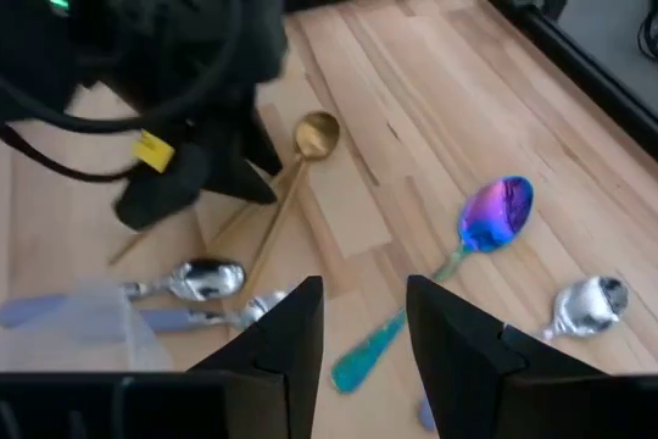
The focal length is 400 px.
1. For a narrow frame that holds only half the photo, left or right, which half should go in so the iridescent spoon at (495, 215) is included?
right
2. Scanning upward from the bottom edge of the image, which of the silver spoon at (592, 303) or the iridescent spoon at (495, 215) do you hit first?
the silver spoon
